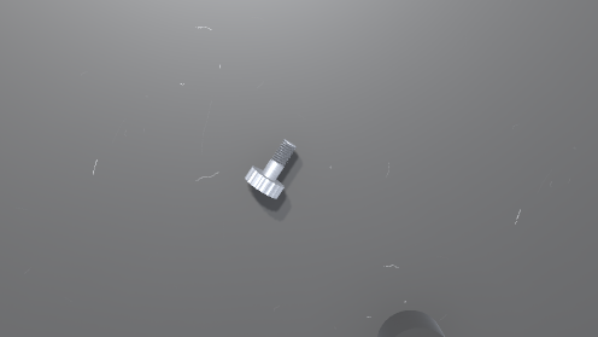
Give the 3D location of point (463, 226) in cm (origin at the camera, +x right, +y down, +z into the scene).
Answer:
(8.6, 3.0, 34.8)

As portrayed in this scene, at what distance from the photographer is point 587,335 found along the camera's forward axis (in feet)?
1.171

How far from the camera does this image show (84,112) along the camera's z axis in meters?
0.338

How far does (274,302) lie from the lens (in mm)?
353

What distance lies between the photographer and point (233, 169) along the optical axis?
343mm

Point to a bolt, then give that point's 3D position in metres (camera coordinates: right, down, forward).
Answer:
[271, 172], at (-0.013, 0.002, 0.330)

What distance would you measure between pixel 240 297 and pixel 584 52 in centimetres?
21.6

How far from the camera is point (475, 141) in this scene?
34.3 cm

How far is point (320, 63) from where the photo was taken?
0.337 m

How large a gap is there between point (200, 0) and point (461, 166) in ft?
0.512

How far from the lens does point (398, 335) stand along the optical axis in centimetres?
32.9

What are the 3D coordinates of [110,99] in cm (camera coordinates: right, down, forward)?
(-9.5, -3.5, 33.8)

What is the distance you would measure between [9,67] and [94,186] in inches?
2.86

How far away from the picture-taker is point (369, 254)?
35.0 centimetres
